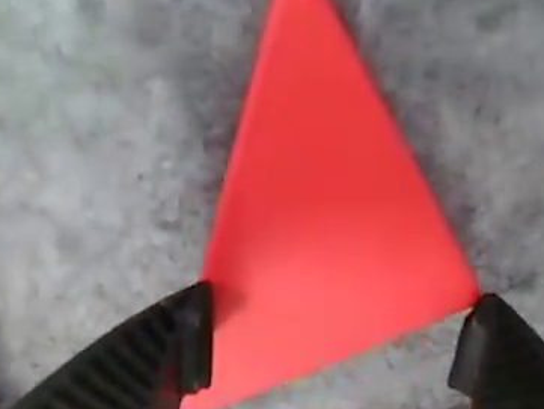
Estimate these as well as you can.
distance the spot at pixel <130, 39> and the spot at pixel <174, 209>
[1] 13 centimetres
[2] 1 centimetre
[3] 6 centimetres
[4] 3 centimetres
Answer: 4
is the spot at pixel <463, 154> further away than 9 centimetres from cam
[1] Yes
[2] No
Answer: 1
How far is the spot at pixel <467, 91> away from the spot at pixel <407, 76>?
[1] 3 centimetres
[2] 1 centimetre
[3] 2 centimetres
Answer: 2
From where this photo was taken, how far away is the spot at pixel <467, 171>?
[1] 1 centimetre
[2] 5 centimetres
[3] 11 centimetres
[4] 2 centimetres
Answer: 3
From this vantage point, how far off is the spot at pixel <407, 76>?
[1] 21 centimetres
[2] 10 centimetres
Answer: 2
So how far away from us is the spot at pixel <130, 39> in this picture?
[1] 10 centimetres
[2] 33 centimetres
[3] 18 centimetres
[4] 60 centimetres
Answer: 1
